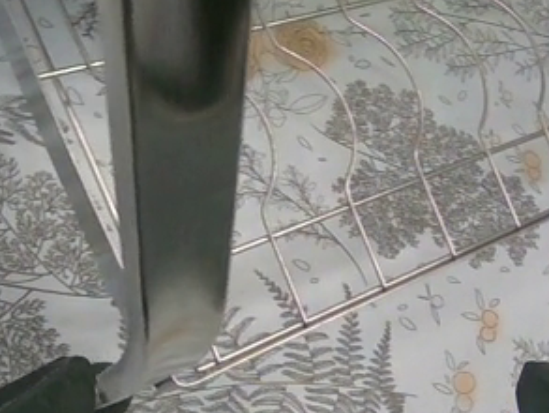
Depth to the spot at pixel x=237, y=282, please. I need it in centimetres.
Roughly 32.3 centimetres
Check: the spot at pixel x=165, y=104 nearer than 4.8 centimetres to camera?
No
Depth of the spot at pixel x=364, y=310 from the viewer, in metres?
Roughly 0.340 metres
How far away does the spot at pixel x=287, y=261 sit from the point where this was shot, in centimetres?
Roughly 33.4 centimetres
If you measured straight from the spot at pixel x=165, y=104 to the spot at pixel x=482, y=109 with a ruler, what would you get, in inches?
Roughly 12.5 inches
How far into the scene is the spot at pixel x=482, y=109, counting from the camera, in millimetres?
Roughly 399 millimetres
